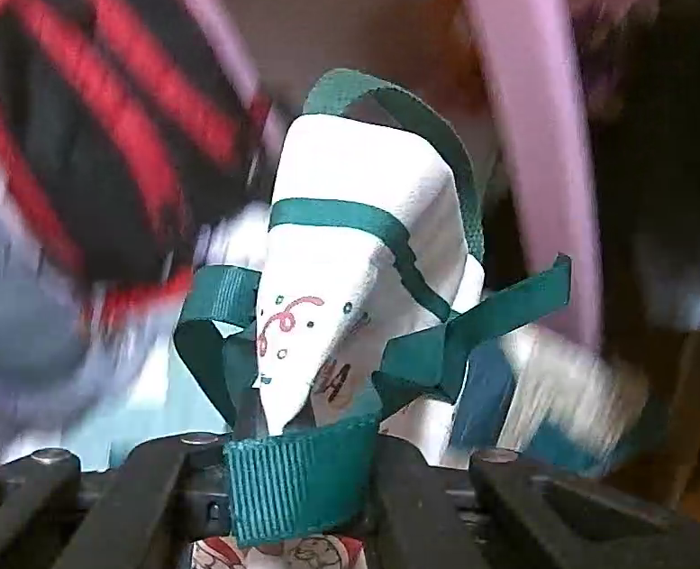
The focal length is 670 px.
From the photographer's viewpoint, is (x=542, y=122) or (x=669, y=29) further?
(x=669, y=29)

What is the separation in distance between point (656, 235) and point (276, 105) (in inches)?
17.68

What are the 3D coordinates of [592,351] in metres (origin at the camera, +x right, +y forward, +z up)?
(0.237, 0.629, -0.066)

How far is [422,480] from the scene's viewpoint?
0.311ft

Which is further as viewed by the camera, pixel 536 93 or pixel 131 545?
pixel 536 93

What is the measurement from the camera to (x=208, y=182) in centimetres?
69.2

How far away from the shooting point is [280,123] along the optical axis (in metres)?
0.757

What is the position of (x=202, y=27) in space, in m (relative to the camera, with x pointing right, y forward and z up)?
(-0.154, 0.669, 0.273)

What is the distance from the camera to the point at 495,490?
89 mm

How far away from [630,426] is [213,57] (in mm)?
582

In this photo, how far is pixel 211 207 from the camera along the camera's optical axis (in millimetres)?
699

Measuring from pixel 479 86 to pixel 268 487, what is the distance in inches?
38.56

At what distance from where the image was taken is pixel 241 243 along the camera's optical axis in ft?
2.339

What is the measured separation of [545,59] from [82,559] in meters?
0.430

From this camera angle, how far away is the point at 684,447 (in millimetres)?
590

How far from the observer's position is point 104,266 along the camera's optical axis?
653 mm

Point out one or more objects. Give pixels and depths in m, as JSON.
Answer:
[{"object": "white printed tote bag", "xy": [352, 220], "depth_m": 0.138}]

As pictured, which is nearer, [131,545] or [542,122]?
[131,545]
